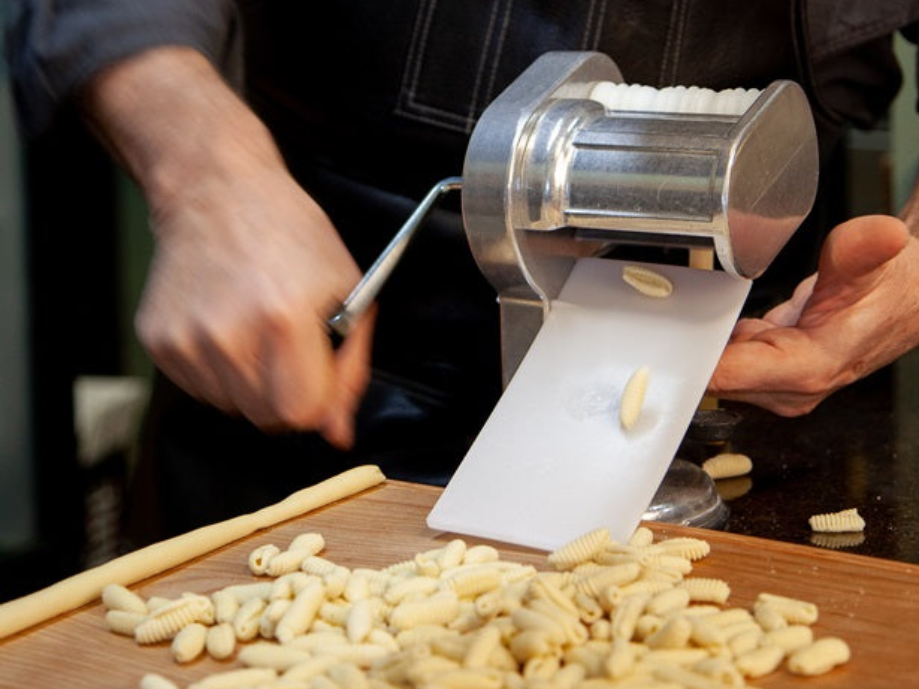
the pasta roller drum length: 0.137 m
measured distance the white ribbed roller at [671, 99] to the pasta roller drum at [626, 178]: 0.061 m
